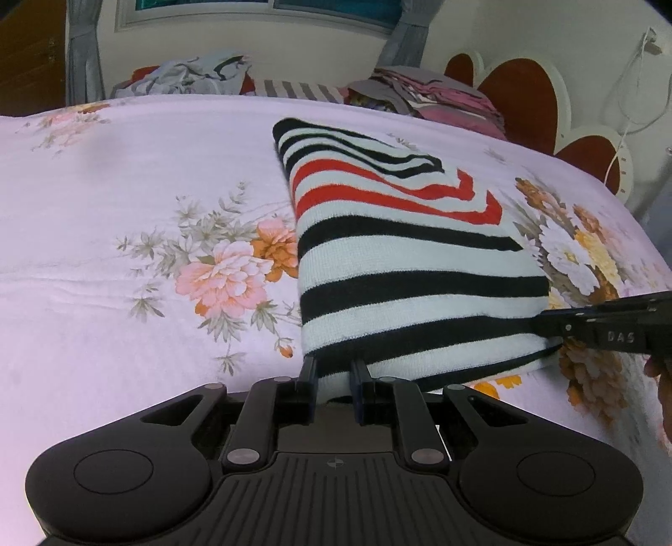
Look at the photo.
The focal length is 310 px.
depth to the floral bed at (126, 210) - 22.0 centimetres
farther from camera (the striped sweater at (403, 261) vs the spot at (328, 175)) - the spot at (328, 175)
range to the spot at (598, 387) - 22.3 centimetres
the spot at (409, 273) camera depth - 19.4 centimetres
the spot at (158, 131) minus the spot at (169, 237) depth - 10.0 centimetres
measured distance the striped sweater at (403, 261) to the floral bed at (126, 210) - 23.2 centimetres
the spot at (500, 261) distance from lens - 23.7 centimetres
the spot at (345, 323) distance from lens - 16.9 centimetres
